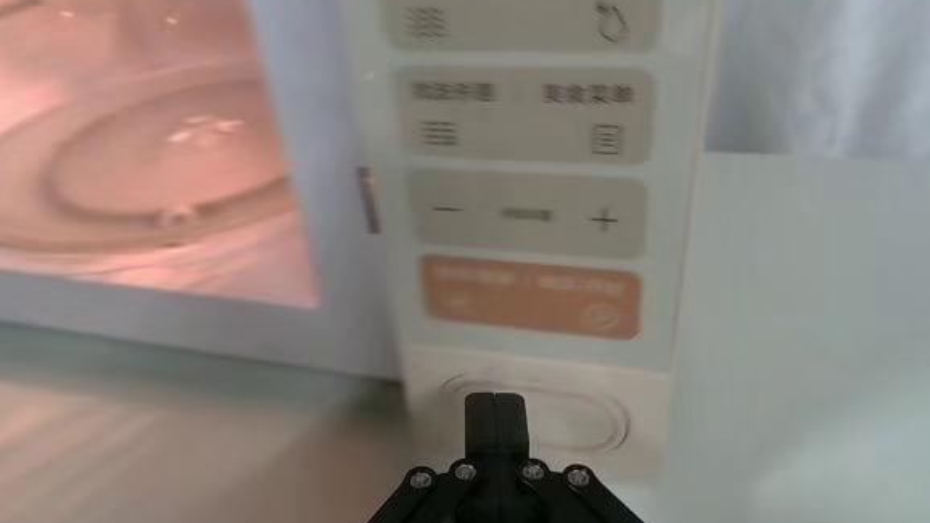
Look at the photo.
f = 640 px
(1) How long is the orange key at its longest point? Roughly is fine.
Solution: 6 centimetres
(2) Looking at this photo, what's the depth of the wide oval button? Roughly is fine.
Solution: 19 centimetres
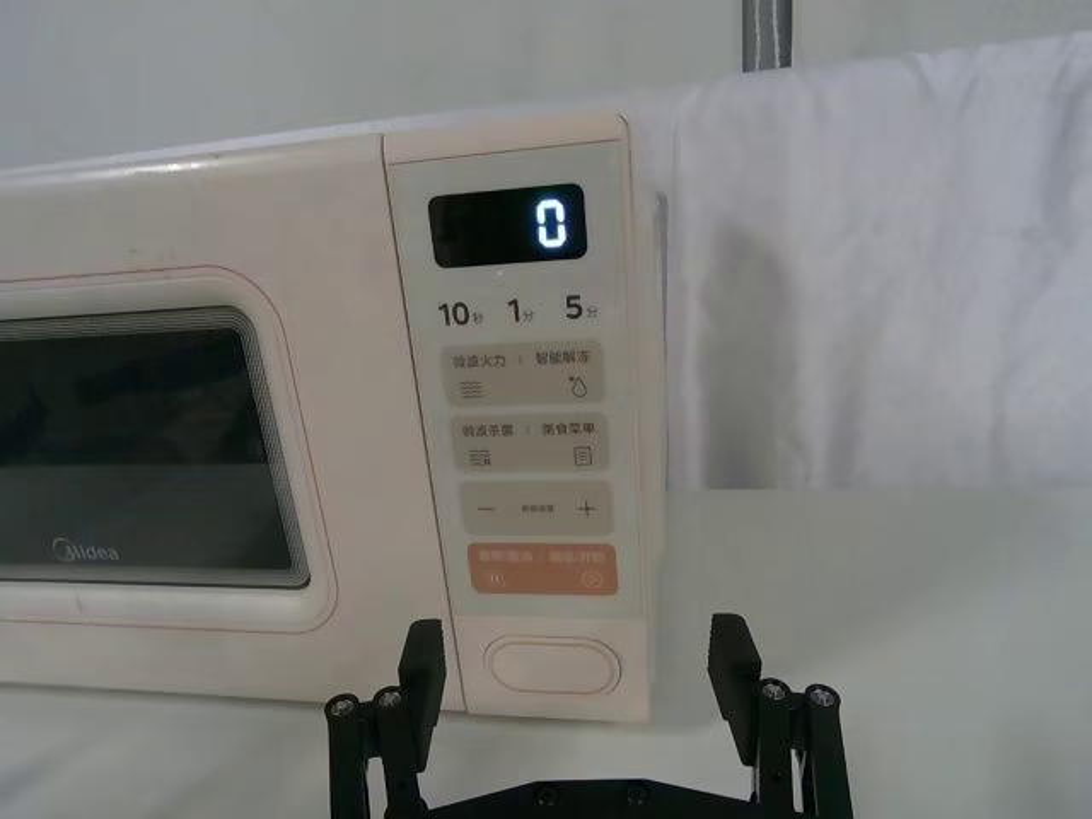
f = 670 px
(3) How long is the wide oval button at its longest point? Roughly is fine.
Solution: 6 centimetres
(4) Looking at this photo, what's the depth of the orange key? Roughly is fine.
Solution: 26 centimetres
